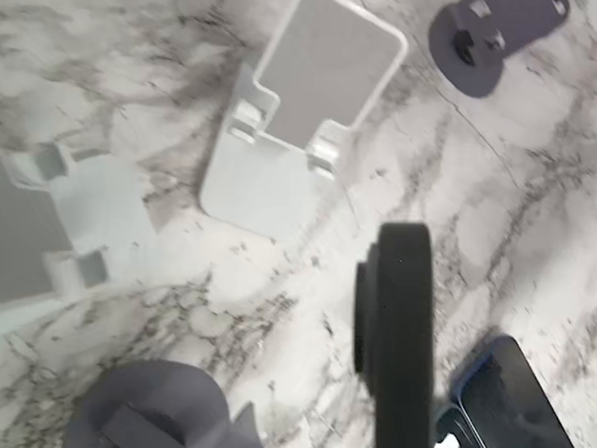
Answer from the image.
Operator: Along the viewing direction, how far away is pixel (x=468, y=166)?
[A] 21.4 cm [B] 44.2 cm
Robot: B
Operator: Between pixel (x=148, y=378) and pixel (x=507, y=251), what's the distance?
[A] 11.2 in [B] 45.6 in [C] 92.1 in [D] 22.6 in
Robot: A
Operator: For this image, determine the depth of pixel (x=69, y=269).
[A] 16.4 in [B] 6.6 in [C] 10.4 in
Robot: C
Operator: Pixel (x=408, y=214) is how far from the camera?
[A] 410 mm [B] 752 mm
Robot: A
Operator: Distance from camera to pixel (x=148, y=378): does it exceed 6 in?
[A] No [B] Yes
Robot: B
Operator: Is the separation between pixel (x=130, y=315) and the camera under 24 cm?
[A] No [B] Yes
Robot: A
